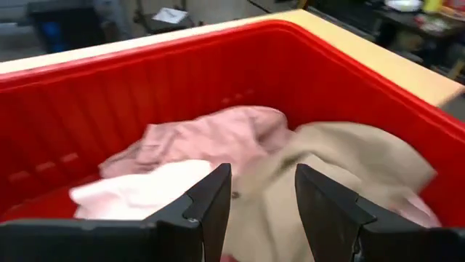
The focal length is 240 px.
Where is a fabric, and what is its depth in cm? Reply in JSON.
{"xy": [235, 135], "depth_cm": 36.9}
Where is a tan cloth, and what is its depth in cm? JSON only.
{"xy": [357, 153], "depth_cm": 33.7}
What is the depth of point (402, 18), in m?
1.593
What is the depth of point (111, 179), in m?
0.334
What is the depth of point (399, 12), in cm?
167.0
